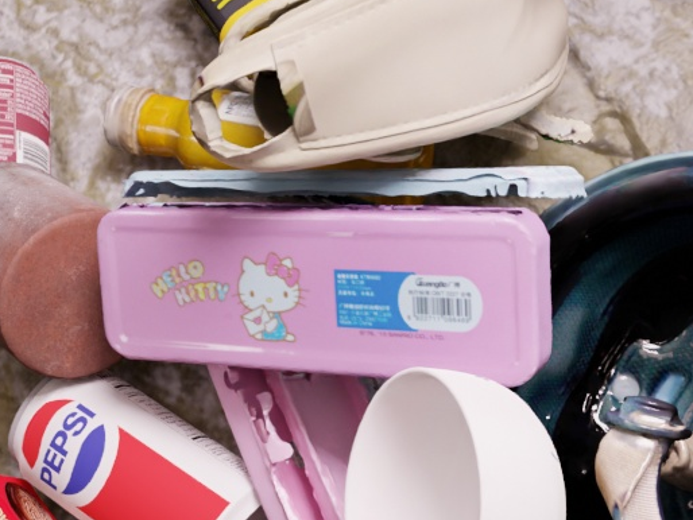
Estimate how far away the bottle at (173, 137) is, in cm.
69.6
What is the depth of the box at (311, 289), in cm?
56.8
